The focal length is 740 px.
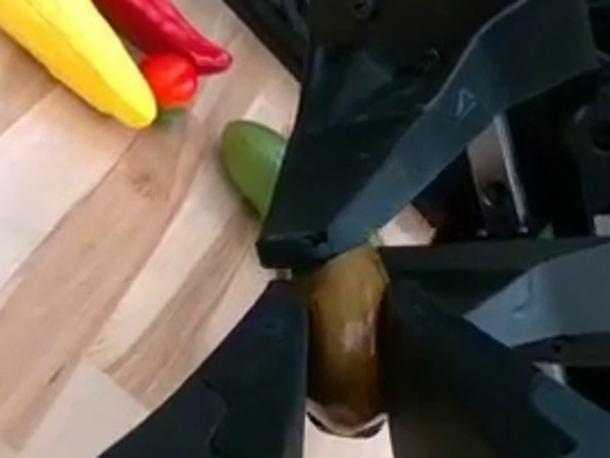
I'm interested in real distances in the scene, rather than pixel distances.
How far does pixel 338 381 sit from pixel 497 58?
7.0cm

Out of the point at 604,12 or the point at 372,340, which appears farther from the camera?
the point at 604,12

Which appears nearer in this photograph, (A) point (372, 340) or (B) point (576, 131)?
(A) point (372, 340)

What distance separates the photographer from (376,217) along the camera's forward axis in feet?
0.38

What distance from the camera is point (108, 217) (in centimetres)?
34.7

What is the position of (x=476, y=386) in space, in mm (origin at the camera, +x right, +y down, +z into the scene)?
(17, 15, 74)

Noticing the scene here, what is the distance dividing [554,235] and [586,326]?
31 mm

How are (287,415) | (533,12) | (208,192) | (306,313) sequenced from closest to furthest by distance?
(287,415), (306,313), (533,12), (208,192)

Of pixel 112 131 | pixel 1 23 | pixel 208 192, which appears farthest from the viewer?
pixel 208 192

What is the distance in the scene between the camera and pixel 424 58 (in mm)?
150

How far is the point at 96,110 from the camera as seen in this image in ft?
1.22

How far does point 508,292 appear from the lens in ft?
0.46

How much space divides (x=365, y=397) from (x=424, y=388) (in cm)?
2.2

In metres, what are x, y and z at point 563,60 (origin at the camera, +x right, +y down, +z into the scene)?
(0.049, -0.032, 0.140)

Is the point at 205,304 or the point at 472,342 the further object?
the point at 205,304

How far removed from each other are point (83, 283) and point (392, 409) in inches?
9.82

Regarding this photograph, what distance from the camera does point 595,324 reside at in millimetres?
153

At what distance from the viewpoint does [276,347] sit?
0.272ft

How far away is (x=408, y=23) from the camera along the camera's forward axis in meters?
0.15

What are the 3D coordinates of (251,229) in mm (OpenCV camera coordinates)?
(-30, -1, 418)

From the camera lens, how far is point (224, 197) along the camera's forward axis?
0.41 metres

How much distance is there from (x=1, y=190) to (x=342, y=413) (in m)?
0.25

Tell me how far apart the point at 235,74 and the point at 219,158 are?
7.7cm
